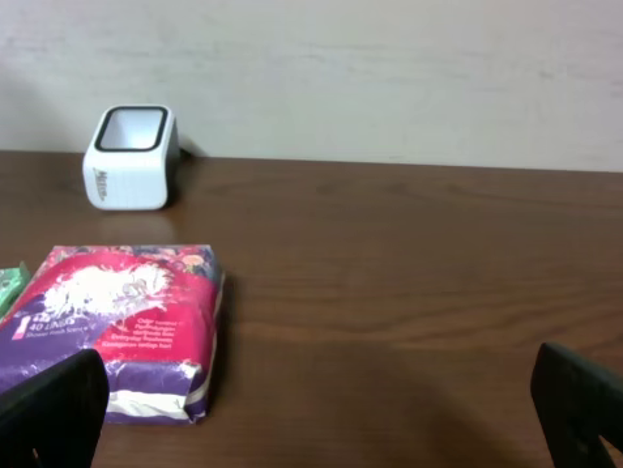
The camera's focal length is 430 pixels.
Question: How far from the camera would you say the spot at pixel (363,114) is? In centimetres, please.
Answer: 56.9

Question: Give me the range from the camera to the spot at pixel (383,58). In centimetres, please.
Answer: 53.0

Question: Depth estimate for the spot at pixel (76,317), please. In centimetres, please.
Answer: 24.9

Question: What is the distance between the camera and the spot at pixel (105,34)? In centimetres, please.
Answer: 52.4

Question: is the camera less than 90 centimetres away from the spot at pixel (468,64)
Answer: yes

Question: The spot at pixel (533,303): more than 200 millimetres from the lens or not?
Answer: yes

